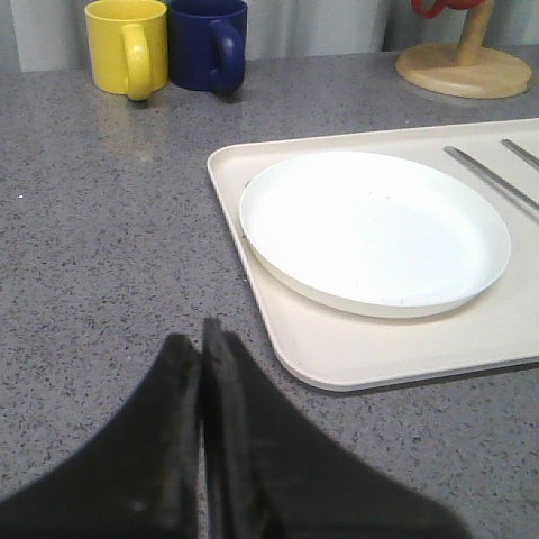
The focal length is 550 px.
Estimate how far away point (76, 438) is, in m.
0.278
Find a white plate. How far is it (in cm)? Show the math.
Position in the image: (372, 235)
Endpoints: (240, 205), (507, 264)
Span in the image = sqrt((507 - 240)^2 + (264 - 205)^2) = 273 px
Physical span: about 18.2 cm
Depth = focal length * physical span / span in the image = 550 * 18.2 / 273 = 36.7 cm
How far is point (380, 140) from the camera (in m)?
0.515
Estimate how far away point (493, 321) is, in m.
0.340
